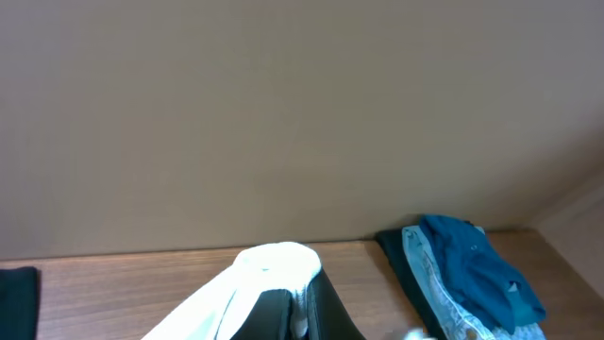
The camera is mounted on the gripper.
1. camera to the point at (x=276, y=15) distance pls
The depth is 30.8 cm.
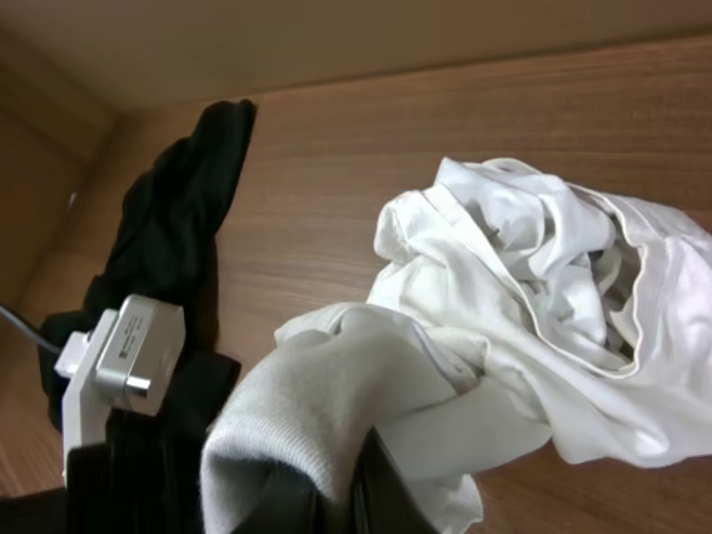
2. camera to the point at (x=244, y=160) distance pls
The depth is 59.1 cm.
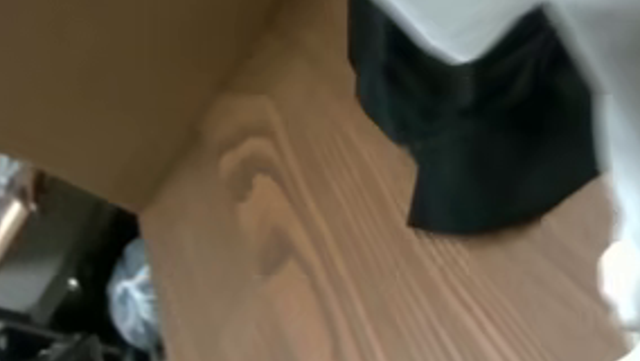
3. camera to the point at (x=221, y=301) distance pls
The depth is 68.4 cm.
